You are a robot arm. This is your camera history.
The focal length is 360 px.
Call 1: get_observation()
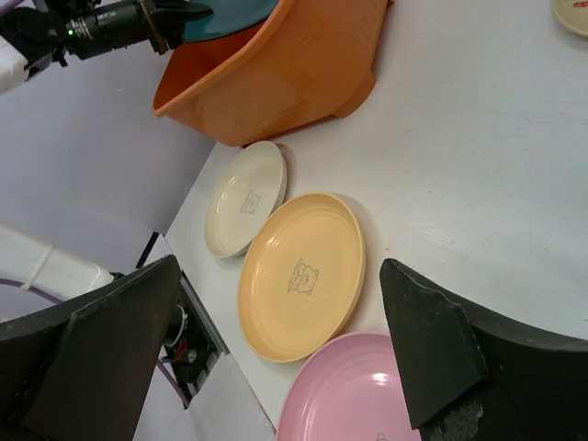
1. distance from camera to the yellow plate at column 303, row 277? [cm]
42.8 centimeters
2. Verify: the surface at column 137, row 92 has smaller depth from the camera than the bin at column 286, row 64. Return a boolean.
False
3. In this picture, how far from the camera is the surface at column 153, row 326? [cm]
12.3 centimeters
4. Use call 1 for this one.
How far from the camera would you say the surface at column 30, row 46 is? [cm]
44.9 centimeters
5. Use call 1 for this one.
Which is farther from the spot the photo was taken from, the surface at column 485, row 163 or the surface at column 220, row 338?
The surface at column 220, row 338
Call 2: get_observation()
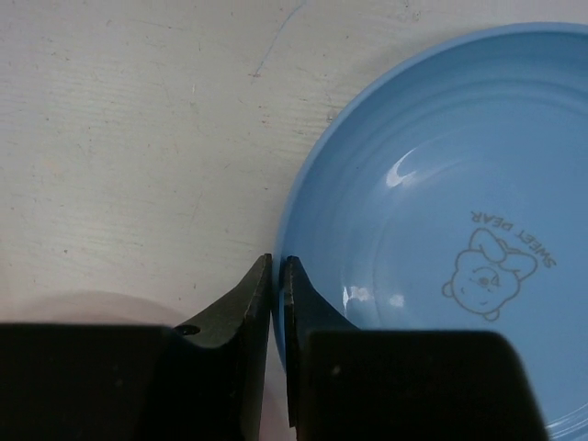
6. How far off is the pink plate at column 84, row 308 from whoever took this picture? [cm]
18.8 centimeters
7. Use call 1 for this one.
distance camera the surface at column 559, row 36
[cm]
31.1 centimeters
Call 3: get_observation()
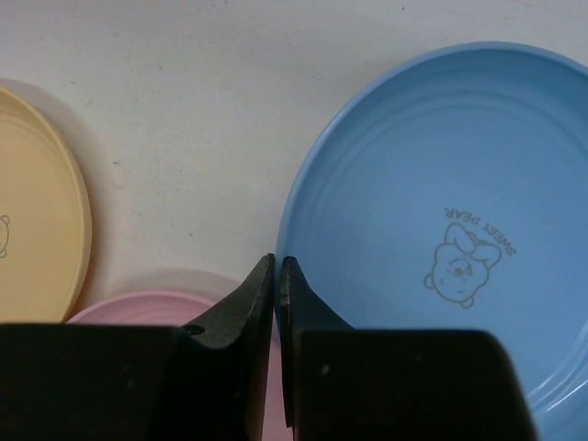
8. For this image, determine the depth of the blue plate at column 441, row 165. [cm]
16.5 centimeters
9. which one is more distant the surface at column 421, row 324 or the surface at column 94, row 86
The surface at column 94, row 86
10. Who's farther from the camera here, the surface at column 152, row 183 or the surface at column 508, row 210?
The surface at column 152, row 183
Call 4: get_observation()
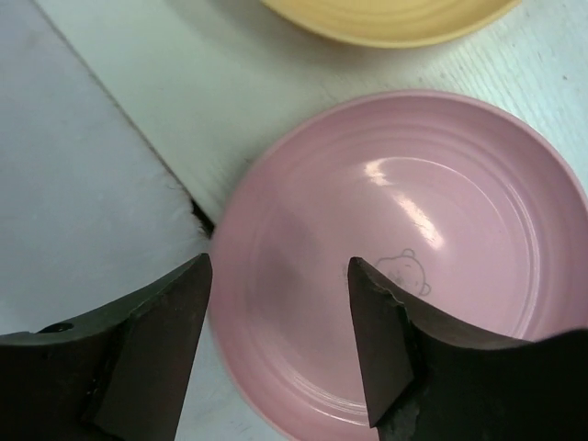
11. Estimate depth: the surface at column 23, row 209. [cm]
19.9 centimeters
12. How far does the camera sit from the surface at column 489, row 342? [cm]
6.4 centimeters
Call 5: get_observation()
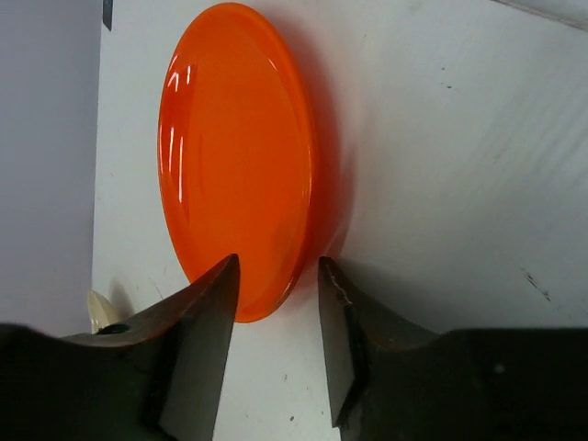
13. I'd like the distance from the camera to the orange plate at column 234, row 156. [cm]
18.5 centimeters
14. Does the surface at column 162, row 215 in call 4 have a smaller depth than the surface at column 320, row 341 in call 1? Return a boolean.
True
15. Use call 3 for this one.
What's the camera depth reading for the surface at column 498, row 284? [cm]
17.1 centimeters
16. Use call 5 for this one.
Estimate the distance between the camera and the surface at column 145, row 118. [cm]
29.8 centimeters
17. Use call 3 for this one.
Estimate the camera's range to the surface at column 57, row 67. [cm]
24.5 centimeters
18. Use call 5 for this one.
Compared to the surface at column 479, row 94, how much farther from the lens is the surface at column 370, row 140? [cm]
2.9 centimeters
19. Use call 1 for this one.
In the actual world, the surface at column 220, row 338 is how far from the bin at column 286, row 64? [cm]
37.2 centimeters
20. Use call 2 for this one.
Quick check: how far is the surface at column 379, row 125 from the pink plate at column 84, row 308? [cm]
17.5 centimeters
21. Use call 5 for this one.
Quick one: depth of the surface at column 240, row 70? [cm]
17.0 centimeters
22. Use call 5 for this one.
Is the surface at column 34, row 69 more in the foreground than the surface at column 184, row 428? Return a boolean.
False
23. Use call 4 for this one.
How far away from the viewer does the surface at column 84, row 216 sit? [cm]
20.0 centimeters
